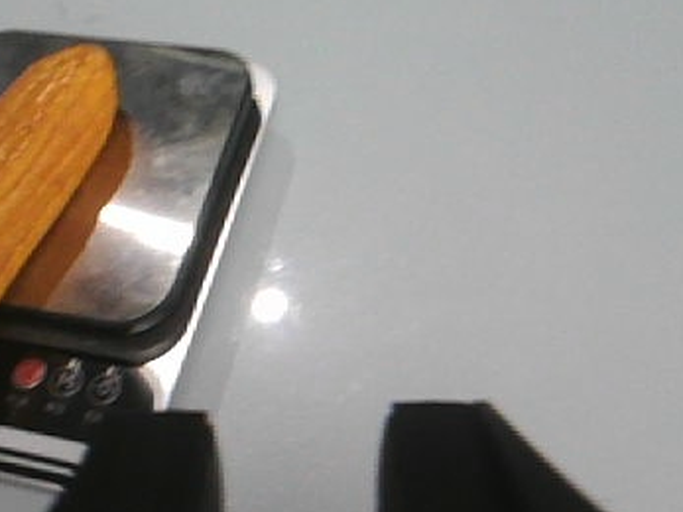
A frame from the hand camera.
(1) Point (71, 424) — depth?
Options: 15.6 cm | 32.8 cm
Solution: 32.8 cm
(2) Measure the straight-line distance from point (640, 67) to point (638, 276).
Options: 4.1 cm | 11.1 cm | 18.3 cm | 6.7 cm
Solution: 11.1 cm
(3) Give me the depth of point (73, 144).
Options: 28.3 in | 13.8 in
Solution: 13.8 in
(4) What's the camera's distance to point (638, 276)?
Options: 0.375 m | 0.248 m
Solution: 0.375 m
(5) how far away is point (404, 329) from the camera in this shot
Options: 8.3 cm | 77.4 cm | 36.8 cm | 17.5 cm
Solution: 36.8 cm
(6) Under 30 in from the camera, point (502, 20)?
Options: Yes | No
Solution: Yes
